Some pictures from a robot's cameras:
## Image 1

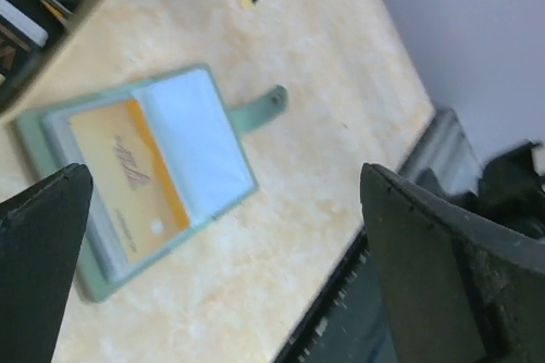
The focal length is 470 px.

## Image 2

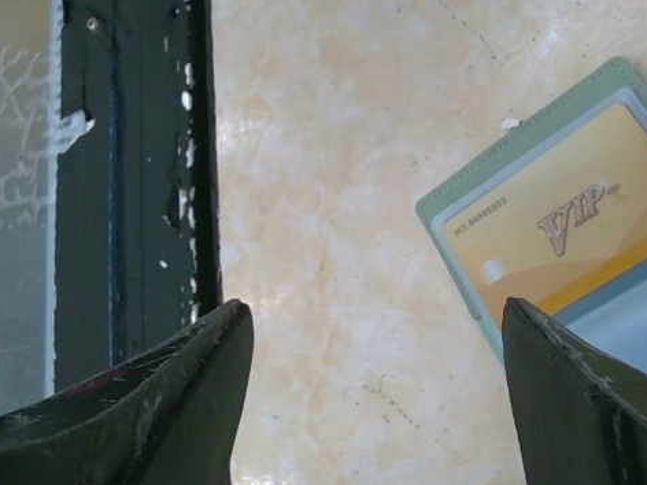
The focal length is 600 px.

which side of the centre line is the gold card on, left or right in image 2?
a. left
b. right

b.

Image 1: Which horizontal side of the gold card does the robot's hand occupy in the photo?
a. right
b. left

a.

